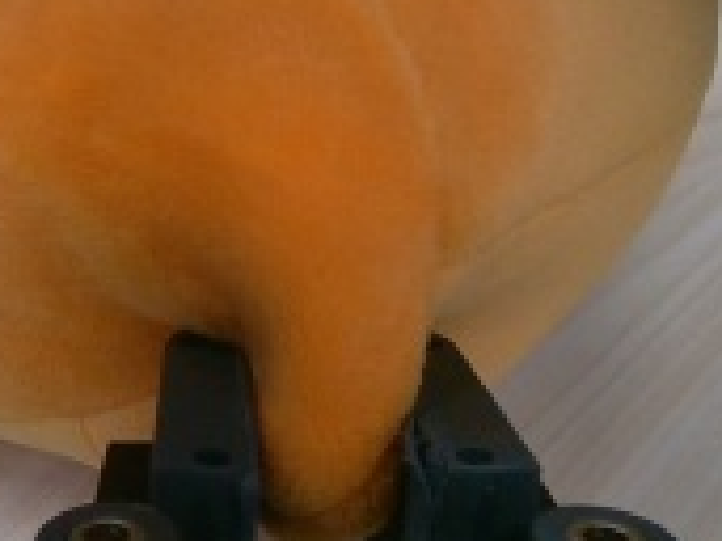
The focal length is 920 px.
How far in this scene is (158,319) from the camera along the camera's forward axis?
9.4 centimetres

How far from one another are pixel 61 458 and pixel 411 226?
10.5 cm

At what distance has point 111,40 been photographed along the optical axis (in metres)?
0.080

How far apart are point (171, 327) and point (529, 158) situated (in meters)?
0.049

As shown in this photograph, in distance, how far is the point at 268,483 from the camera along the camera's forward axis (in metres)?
0.087

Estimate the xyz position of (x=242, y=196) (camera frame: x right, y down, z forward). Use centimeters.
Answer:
(-1.0, -0.6, 7.8)

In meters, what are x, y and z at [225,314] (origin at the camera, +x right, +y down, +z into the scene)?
(-0.013, 0.004, 0.089)

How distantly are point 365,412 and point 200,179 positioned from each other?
0.026 meters

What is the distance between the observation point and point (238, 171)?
78 mm

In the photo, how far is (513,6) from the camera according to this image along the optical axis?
0.111 meters

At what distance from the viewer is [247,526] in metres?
0.073

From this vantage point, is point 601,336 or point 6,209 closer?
point 6,209

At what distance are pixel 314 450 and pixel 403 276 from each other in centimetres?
1.8

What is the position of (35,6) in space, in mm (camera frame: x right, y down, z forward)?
(-34, -28, 95)

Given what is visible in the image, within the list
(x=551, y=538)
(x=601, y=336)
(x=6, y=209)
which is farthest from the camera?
(x=601, y=336)

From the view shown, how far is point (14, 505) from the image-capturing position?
0.153 metres

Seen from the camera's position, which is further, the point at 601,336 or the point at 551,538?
the point at 601,336

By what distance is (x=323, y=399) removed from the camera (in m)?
0.083

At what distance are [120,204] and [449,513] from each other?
0.040m

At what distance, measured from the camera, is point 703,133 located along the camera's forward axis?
234 mm

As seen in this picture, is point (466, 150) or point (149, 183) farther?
point (466, 150)

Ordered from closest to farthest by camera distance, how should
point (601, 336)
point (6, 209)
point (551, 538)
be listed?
point (551, 538) → point (6, 209) → point (601, 336)
